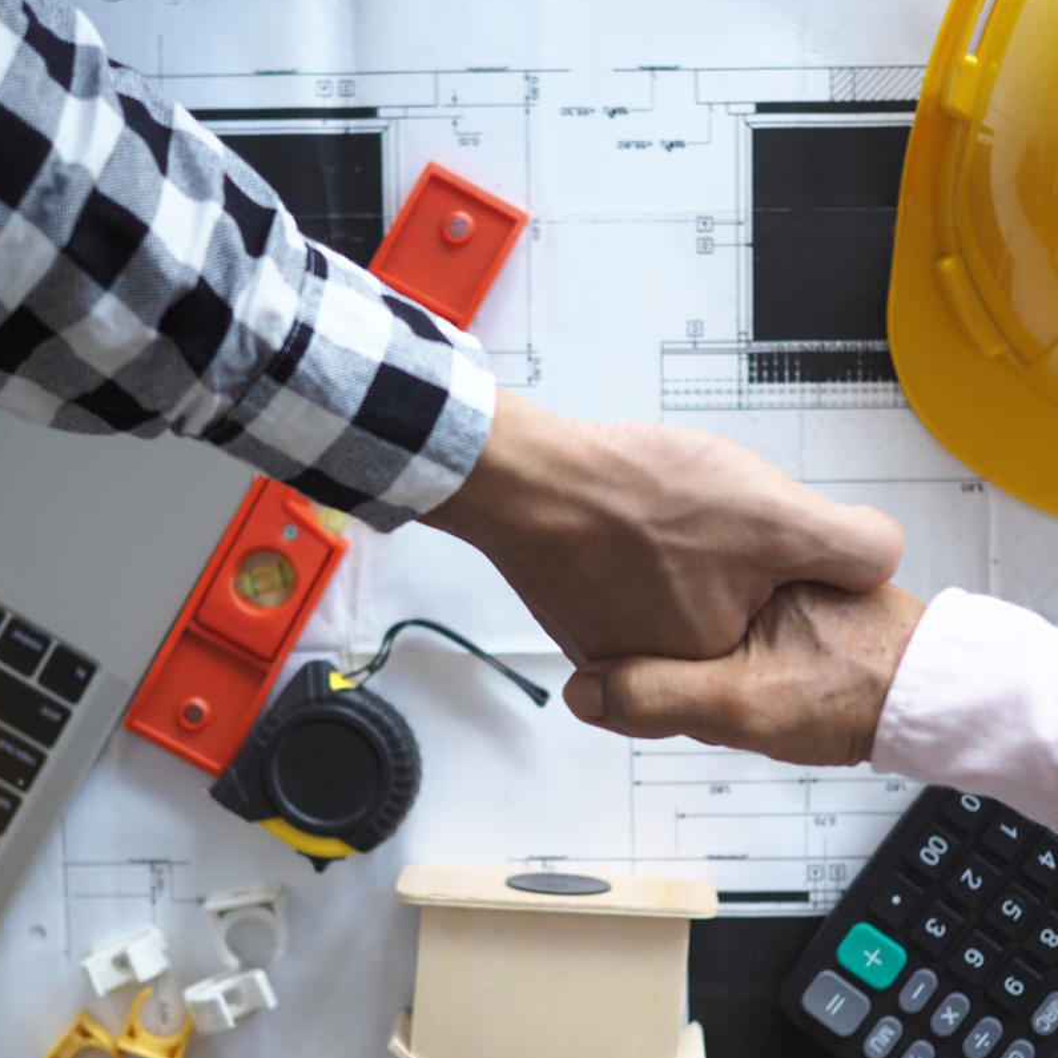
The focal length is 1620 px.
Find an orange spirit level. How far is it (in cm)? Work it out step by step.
Position in the image: (237, 627)
Edge pixels: (175, 752), (305, 499)
Size in the image = √((305 - 175)² + (752 - 499)²) = 284 px
Real size ≈ 10.3 cm
Depth = focal length × real size / size in the image = 1620 × 10.3 / 284 = 58.8 cm
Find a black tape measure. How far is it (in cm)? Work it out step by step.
Position in the image: (334, 759)
Edge pixels: (245, 819), (482, 650)
Size in the image = √((482 - 245)² + (819 - 650)²) = 291 px
Real size ≈ 10.4 cm
Depth = focal length × real size / size in the image = 1620 × 10.4 / 291 = 57.9 cm
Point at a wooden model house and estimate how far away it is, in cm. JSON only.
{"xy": [550, 1004], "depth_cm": 56.2}
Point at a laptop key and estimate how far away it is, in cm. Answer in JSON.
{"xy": [13, 702], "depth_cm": 57.5}
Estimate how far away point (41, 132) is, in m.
0.416
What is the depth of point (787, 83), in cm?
59.0
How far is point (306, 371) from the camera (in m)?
0.455
